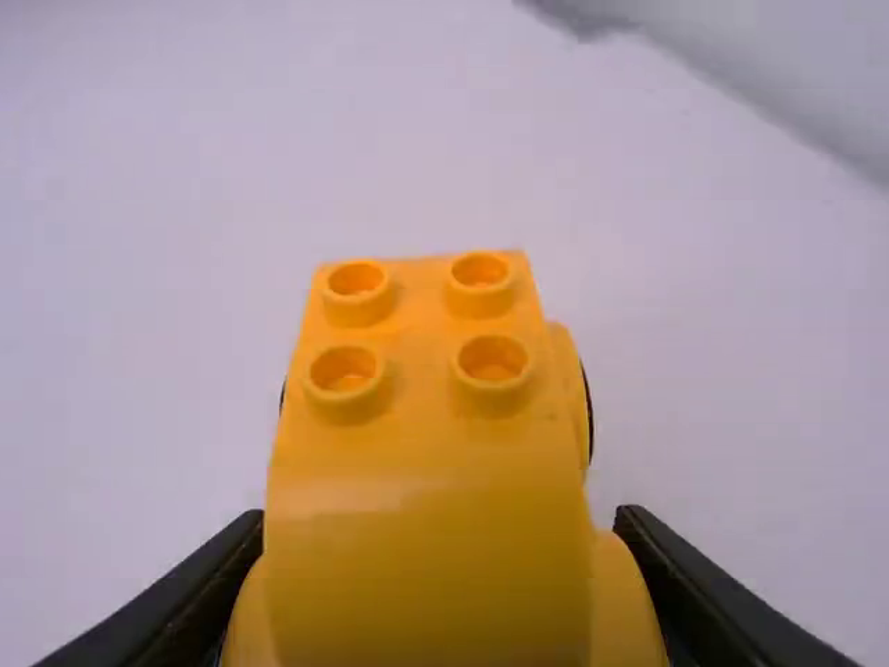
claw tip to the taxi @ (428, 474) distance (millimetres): 43
